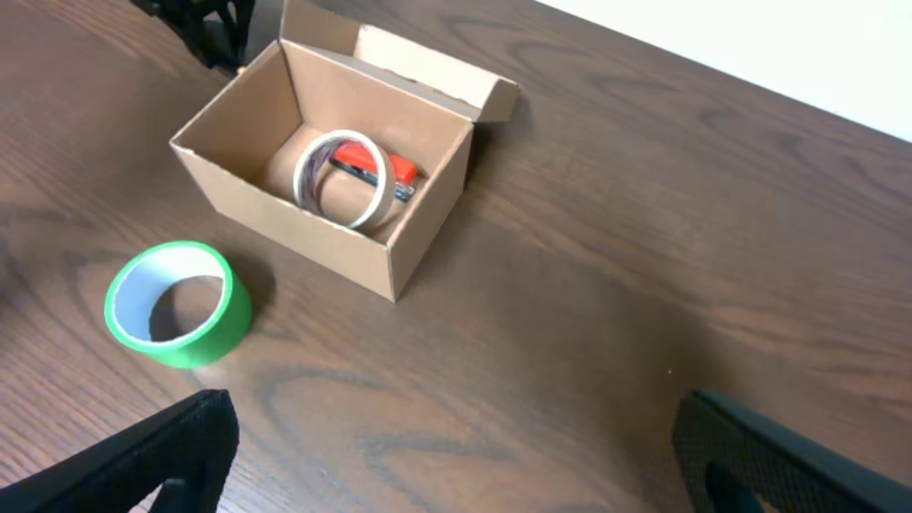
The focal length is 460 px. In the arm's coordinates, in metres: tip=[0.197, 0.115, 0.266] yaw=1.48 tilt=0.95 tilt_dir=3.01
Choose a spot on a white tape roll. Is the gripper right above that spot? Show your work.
White tape roll: pixel (381, 201)
Spot straight below the gripper: (429, 490)
Error right in the image ≈ -0.048 m
Error up in the image ≈ 0.216 m
Image right, in the arm's axes = (cos(yaw), sin(yaw)) = (cos(1.48), sin(1.48)) = (0.091, 0.996)
Image up, in the arm's axes = (-sin(yaw), cos(yaw)) = (-0.996, 0.091)
Move = error right × image right + error up × image up = -0.048 × (0.091, 0.996) + 0.216 × (-0.996, 0.091) = (-0.220, -0.028) m
New position = tip + move = (0.197, 0.115) + (-0.220, -0.028) = (-0.023, 0.087) m
Length of the move = √((-0.220)² + (-0.028)²) = 0.222 m
Lined up (within 0.02 m)? 0.222 ≥ 0.02, so no
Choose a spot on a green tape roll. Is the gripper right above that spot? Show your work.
Green tape roll: pixel (175, 261)
Spot straight below the gripper: (429, 490)
Error right in the image ≈ -0.209 m
Error up in the image ≈ 0.161 m
Image right, in the arm's axes = (cos(yaw), sin(yaw)) = (cos(1.48), sin(1.48)) = (0.091, 0.996)
Image up, in the arm's axes = (-sin(yaw), cos(yaw)) = (-0.996, 0.091)
Move = error right × image right + error up × image up = -0.209 × (0.091, 0.996) + 0.161 × (-0.996, 0.091) = (-0.179, -0.194) m
New position = tip + move = (0.197, 0.115) + (-0.179, -0.194) = (0.018, -0.079) m
Length of the move = √((-0.179)² + (-0.194)²) = 0.264 m
Lined up (within 0.02 m)? 0.264 ≥ 0.02, so no
